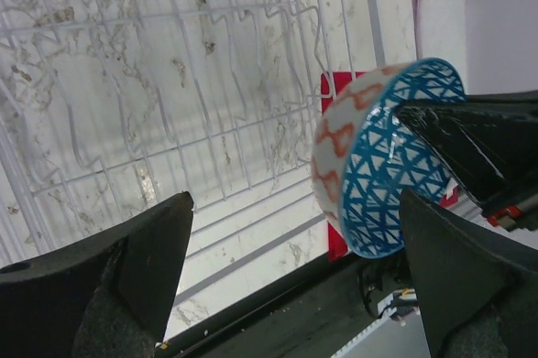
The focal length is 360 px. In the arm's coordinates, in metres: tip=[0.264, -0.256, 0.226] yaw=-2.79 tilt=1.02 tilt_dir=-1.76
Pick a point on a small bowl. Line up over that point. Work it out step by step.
Small bowl: pixel (389, 160)
Going straight down, the gripper lands at: (142, 166)
Error right in the picture ≈ 0.111 m
Error up in the picture ≈ 0.008 m
Picture right, in the arm's axes = (cos(yaw), sin(yaw)) = (cos(-2.79), sin(-2.79)) = (-0.939, -0.344)
Picture up, in the arm's axes = (-sin(yaw), cos(yaw)) = (0.344, -0.939)
Move = error right × picture right + error up × picture up = 0.111 × (-0.939, -0.344) + 0.008 × (0.344, -0.939) = (-0.101, -0.046) m
New position = tip + move = (0.264, -0.256) + (-0.101, -0.046) = (0.163, -0.302) m
Distance to move = √((-0.101)² + (-0.046)²) = 0.111 m
Lined up already (within 0.02 m)? 0.111 ≥ 0.02, so no
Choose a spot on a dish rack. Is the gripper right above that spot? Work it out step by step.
Dish rack: pixel (163, 58)
Going straight down, the gripper lands at: (142, 166)
Error right in the picture ≈ 0.019 m
Error up in the picture ≈ 0.095 m
Picture right, in the arm's axes = (cos(yaw), sin(yaw)) = (cos(-2.79), sin(-2.79)) = (-0.939, -0.344)
Picture up, in the arm's axes = (-sin(yaw), cos(yaw)) = (0.344, -0.939)
Move = error right × picture right + error up × picture up = 0.019 × (-0.939, -0.344) + 0.095 × (0.344, -0.939) = (0.015, -0.096) m
New position = tip + move = (0.264, -0.256) + (0.015, -0.096) = (0.279, -0.352) m
Distance to move = √(0.015² + (-0.096)²) = 0.097 m
Lined up (within 0.02 m)? 0.097 ≥ 0.02, so no
